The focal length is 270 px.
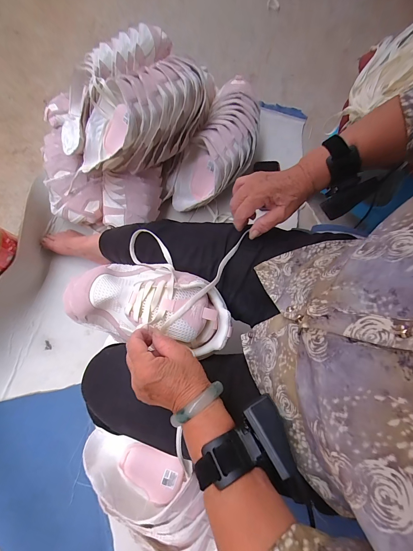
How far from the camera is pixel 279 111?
3.306ft

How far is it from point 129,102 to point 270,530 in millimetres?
711

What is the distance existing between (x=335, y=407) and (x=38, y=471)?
75.5cm

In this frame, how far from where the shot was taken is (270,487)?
24.1 cm

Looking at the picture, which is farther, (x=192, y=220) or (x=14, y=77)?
(x=14, y=77)

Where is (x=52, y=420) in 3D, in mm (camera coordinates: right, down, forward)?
(-391, 368, 687)

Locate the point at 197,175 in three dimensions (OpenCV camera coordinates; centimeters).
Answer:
(-2.5, -28.9, 77.8)

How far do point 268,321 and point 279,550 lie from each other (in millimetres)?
205

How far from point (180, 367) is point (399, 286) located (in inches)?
8.38

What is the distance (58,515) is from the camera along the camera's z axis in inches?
24.48

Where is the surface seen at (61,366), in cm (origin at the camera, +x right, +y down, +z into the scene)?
(-38.7, 24.1, 72.0)

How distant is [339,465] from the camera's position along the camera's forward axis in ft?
0.595

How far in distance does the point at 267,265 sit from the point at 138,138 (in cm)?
42.8

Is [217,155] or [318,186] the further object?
[217,155]

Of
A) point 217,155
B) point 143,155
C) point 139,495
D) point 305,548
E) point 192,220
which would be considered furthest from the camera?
point 192,220

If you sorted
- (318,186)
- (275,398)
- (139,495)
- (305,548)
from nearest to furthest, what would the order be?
1. (305,548)
2. (275,398)
3. (318,186)
4. (139,495)

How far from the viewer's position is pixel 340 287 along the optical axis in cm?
22.5

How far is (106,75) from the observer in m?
0.644

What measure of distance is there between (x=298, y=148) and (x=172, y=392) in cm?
104.9

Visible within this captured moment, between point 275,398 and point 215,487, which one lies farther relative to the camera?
point 275,398

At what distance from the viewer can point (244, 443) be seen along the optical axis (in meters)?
0.264

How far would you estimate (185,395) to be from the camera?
0.279 metres

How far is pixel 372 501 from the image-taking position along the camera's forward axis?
0.531ft
